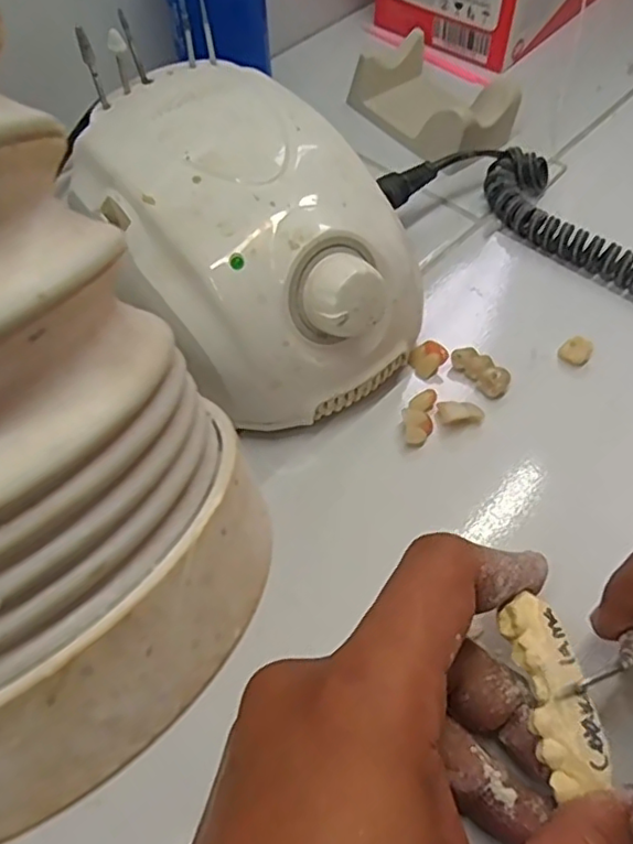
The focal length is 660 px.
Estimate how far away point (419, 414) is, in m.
0.264
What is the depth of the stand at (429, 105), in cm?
37.5
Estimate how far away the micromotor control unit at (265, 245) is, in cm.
26.6
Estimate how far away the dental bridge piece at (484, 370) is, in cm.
28.1
